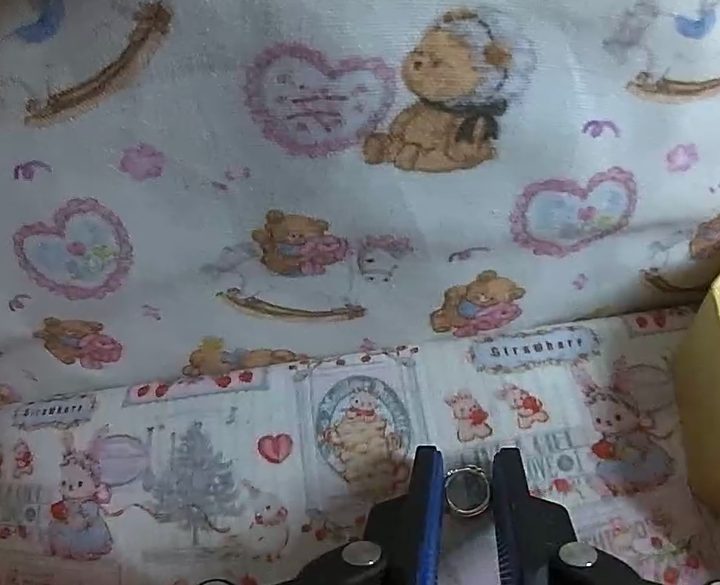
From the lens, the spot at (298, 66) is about 3.3 inches away.
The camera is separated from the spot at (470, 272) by 5.2 inches.
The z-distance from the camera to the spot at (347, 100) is 3.5 inches.
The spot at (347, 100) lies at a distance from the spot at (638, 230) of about 3.6 inches.
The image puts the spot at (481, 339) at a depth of 5.9 inches.
